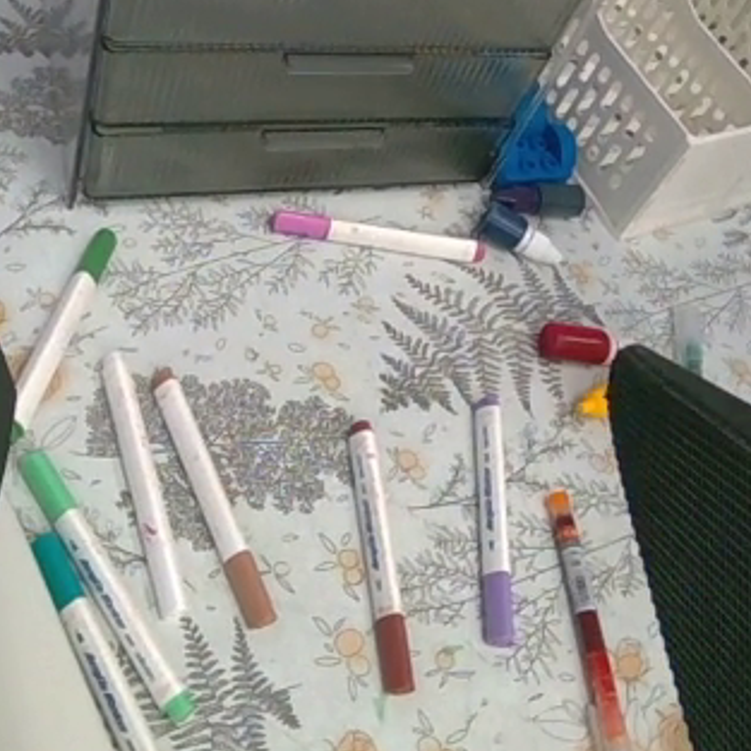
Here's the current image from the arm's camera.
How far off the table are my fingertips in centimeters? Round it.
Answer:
30
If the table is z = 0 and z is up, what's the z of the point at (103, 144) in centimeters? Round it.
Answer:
5
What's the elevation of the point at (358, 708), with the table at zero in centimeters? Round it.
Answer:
0
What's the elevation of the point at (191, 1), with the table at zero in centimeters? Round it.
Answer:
14
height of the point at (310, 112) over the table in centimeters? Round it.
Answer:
7
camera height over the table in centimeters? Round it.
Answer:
43
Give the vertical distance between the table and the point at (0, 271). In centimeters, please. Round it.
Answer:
0
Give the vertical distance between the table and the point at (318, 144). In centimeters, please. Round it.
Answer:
5
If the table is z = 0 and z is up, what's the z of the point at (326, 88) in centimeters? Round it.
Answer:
9
